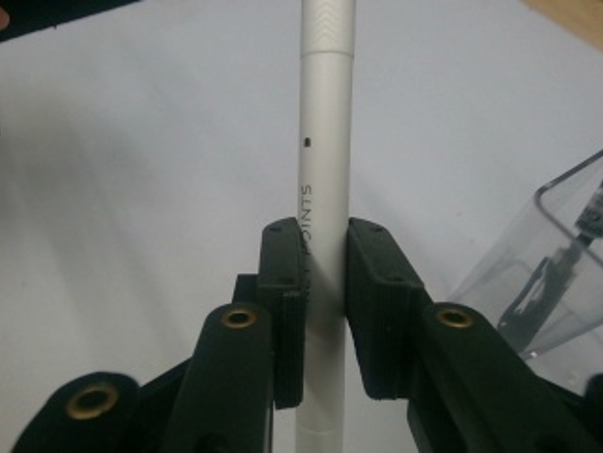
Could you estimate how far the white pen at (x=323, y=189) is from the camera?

84 millimeters

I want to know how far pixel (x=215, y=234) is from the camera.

249 millimeters

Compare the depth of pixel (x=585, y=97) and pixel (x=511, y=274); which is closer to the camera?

pixel (x=511, y=274)

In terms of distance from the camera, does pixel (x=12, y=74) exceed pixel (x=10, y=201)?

yes

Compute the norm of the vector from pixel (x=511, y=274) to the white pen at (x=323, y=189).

122 millimeters

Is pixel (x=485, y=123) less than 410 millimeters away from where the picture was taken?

yes

